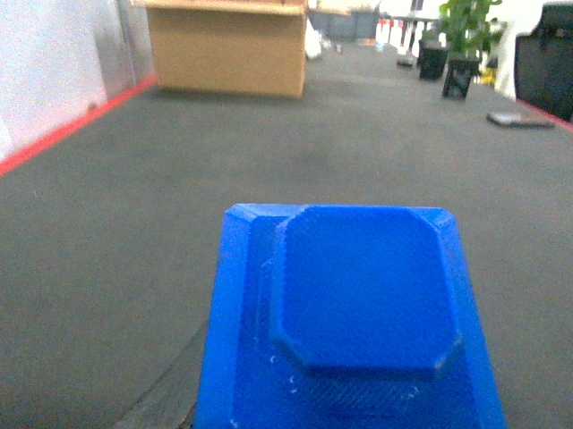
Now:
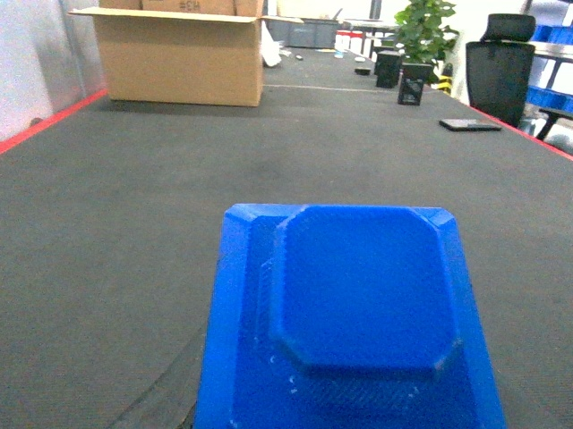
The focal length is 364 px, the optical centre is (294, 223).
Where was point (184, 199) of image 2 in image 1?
[234, 186]
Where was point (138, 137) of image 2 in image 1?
[186, 124]
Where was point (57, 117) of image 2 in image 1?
[111, 103]
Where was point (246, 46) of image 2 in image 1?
[291, 38]
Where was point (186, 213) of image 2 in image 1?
[236, 199]
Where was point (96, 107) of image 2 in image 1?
[146, 94]
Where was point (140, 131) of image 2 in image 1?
[188, 119]
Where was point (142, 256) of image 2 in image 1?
[197, 238]
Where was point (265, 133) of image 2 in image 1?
[308, 124]
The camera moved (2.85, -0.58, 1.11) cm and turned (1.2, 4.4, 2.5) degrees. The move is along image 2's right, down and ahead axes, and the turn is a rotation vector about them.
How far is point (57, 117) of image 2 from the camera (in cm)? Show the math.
Same point in image 1: (111, 103)
Lens distortion: small
Without the rotation = (111, 103) rotated by (-1.2, -4.4, -2.5) degrees = (71, 115)
Disparity in x = 71 - 57 = 14 px
Pixels from centre = 71 - 294 = -223 px
Depth = (focal length · move right - pixels from centre · move ahead) / disparity = (364 · 2.85 - (-223) · 1.11) / 14 = (1037.4 - (-247.53)) / 14 = 1284.93 / 14 = 91.8 cm
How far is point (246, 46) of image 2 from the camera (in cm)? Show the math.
Same point in image 1: (291, 38)
Lens distortion: small
Without the rotation = (291, 38) rotated by (-1.2, -4.4, -2.5) degrees = (255, 48)
Disparity in x = 255 - 246 = 9 px, too small to triangulate
Estimated depth ≈ 103.1 cm
